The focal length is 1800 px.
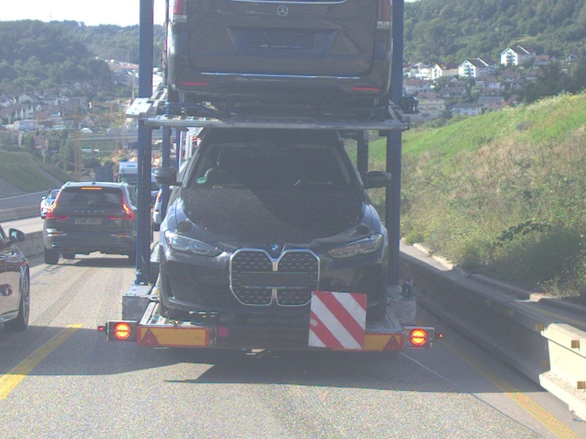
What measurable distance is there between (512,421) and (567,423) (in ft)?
1.18

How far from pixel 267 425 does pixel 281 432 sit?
27 cm

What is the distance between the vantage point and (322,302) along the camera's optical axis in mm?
13147

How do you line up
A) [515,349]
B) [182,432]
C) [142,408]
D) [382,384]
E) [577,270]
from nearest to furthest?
1. [182,432]
2. [142,408]
3. [382,384]
4. [515,349]
5. [577,270]

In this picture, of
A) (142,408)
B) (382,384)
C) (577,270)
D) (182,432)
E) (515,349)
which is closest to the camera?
(182,432)

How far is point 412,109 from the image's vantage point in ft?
51.8

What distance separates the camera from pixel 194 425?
37.5 ft

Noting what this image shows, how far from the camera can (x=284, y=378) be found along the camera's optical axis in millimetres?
14289

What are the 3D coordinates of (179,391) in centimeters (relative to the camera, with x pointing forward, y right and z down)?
(1335, -85, 127)

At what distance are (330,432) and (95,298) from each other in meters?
13.2

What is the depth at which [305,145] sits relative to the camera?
50.5 ft

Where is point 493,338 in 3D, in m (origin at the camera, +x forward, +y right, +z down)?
(16.92, 1.88, 1.10)

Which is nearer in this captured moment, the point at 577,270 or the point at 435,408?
the point at 435,408

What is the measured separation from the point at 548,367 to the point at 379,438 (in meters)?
3.36

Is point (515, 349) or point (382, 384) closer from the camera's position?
point (382, 384)

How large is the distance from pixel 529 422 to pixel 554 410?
65 centimetres

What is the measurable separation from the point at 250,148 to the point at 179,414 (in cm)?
406

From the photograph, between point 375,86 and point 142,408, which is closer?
point 142,408

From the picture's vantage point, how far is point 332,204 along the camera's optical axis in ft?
46.3

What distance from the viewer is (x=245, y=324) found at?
15.3 m

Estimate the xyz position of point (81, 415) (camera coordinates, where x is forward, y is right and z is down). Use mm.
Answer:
(11929, -1411, 1296)

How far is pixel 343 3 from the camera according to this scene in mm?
14145

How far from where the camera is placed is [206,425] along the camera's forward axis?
11.4 metres
